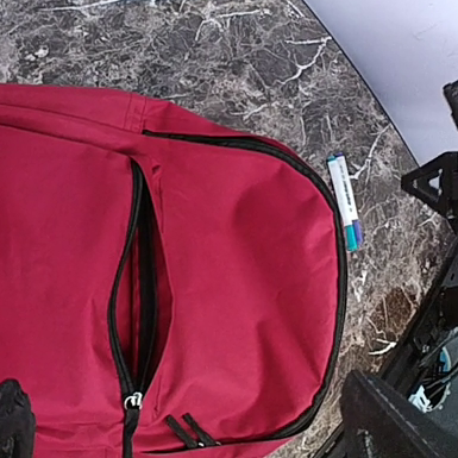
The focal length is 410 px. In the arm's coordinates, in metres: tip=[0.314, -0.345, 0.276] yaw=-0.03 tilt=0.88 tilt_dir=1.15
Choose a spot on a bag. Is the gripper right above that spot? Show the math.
Bag: at (117, 252)
Going straight down, the gripper lands at: (73, 362)
Error right in the picture ≈ 0.031 m
Error up in the picture ≈ 0.081 m
Picture right, in the arm's axes = (cos(yaw), sin(yaw)) = (cos(-0.03), sin(-0.03)) = (1.000, -0.030)
Picture up, in the arm's axes = (-sin(yaw), cos(yaw)) = (0.030, 1.000)
Move = error right · picture right + error up · picture up = 0.031 · (1.000, -0.030) + 0.081 · (0.030, 1.000) = (0.033, 0.080) m
New position = tip + move = (0.314, -0.345) + (0.033, 0.080) = (0.347, -0.265) m
Length of the move = √(0.033² + 0.080²) = 0.087 m
Lined up (within 0.02 m)? 0.087 ≥ 0.02, so no
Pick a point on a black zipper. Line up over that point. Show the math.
Black zipper: at (250, 143)
Going straight down, the gripper lands at: (73, 362)
Error right in the picture ≈ 0.153 m
Error up in the picture ≈ 0.193 m
Picture right, in the arm's axes = (cos(yaw), sin(yaw)) = (cos(-0.03), sin(-0.03)) = (1.000, -0.030)
Picture up, in the arm's axes = (-sin(yaw), cos(yaw)) = (0.030, 1.000)
Move = error right · picture right + error up · picture up = 0.153 · (1.000, -0.030) + 0.193 · (0.030, 1.000) = (0.159, 0.188) m
New position = tip + move = (0.314, -0.345) + (0.159, 0.188) = (0.473, -0.157) m
Length of the move = √(0.159² + 0.188²) = 0.246 m
Lined up before the move (within 0.02 m)? 0.246 ≥ 0.02, so no
